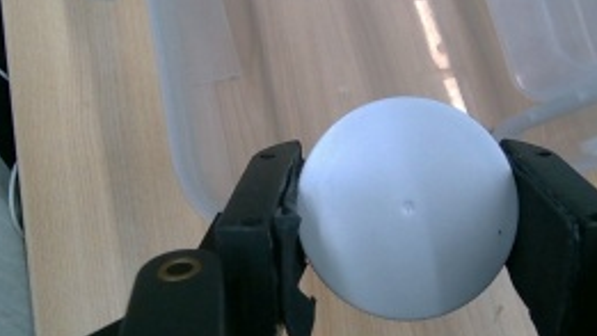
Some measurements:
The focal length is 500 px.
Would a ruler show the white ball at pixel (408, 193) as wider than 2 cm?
yes
